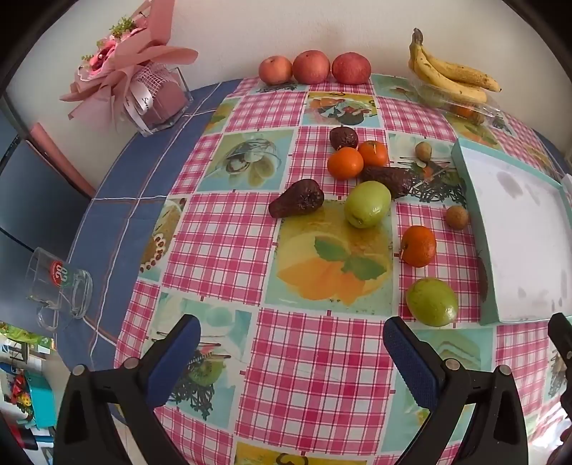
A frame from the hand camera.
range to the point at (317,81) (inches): 13
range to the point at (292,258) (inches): 8
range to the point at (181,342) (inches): 3
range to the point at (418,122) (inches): 10
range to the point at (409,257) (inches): 7
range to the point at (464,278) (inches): 7
